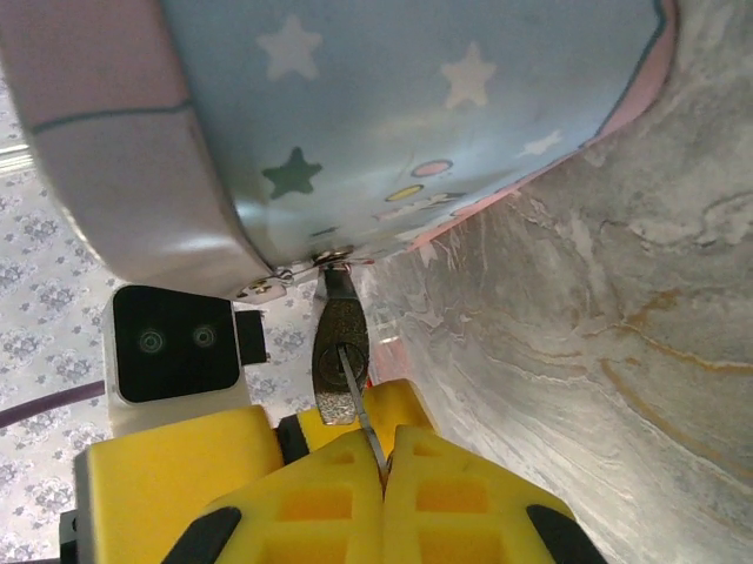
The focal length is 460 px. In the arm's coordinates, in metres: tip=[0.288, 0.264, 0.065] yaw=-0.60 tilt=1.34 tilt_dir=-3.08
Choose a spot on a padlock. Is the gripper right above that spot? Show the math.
Padlock: at (339, 353)
Spot straight below the gripper: (595, 385)
Gap right in the picture ≈ -0.025 m
Gap up in the picture ≈ -0.001 m
Picture right, in the arm's axes = (cos(yaw), sin(yaw)) = (cos(-0.60), sin(-0.60)) = (0.825, -0.565)
Picture up, in the arm's axes = (-sin(yaw), cos(yaw)) = (0.565, 0.825)
Move = gap right * picture right + gap up * picture up = -0.025 * (0.825, -0.565) + (-0.001) * (0.565, 0.825) = (-0.021, 0.013) m
Target = tip + move = (0.288, 0.264) + (-0.021, 0.013) = (0.267, 0.277) m
Distance to move = sqrt((-0.021)^2 + 0.013^2) = 0.025 m
Lined up (within 0.02 m)? 0.025 >= 0.02, so no
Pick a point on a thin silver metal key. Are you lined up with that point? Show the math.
Thin silver metal key: at (373, 437)
Spot straight below the gripper: (595, 385)
Gap right in the picture ≈ -0.003 m
Gap up in the picture ≈ 0.009 m (as if seen from straight overhead; perspective puts the point's pixel below the landing spot)
Picture right, in the arm's axes = (cos(yaw), sin(yaw)) = (cos(-0.60), sin(-0.60)) = (0.825, -0.565)
Picture up, in the arm's axes = (-sin(yaw), cos(yaw)) = (0.565, 0.825)
Move = gap right * picture right + gap up * picture up = -0.003 * (0.825, -0.565) + 0.009 * (0.565, 0.825) = (0.003, 0.009) m
Target = tip + move = (0.288, 0.264) + (0.003, 0.009) = (0.291, 0.273) m
Distance to move = sqrt(0.003^2 + 0.009^2) = 0.009 m
Lined up (within 0.02 m)? 0.009 < 0.02, so yes
